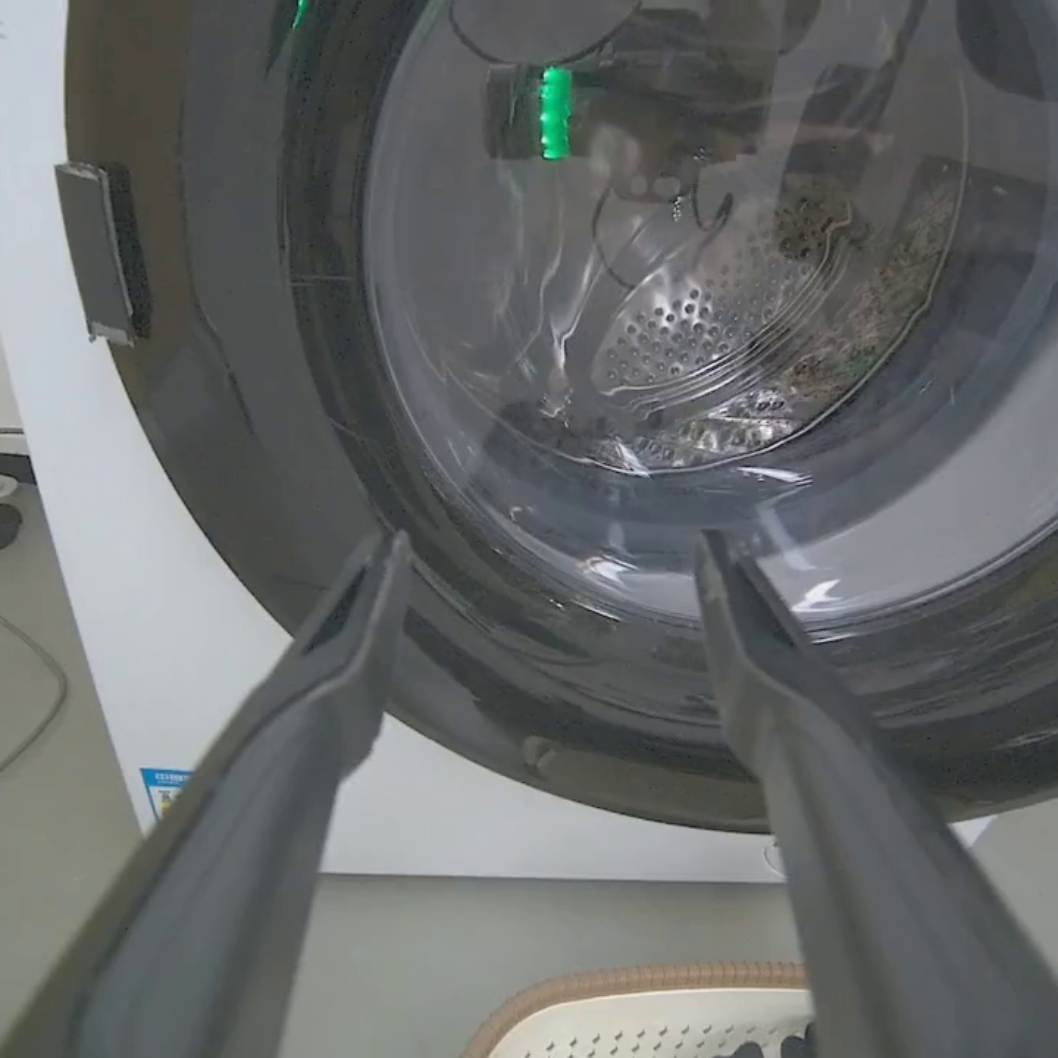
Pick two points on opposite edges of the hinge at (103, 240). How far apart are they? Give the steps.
Actual size ≈ 6.1 cm
Opposite edges: (90, 164), (123, 346)
Apparent size = √((123 − 90)² + (346 − 164)²) = 185 px
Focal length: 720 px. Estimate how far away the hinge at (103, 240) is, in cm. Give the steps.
Distance = focal length × actual size / apparent size = 720 × 6.1 / 185 = 23.7 cm
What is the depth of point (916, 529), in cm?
38.6
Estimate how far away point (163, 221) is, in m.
0.250
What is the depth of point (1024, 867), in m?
0.631
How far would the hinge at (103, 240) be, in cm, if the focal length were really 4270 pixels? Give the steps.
Distance = focal length × actual size / apparent size = 4270 × 6.1 / 185 = 140.8 cm
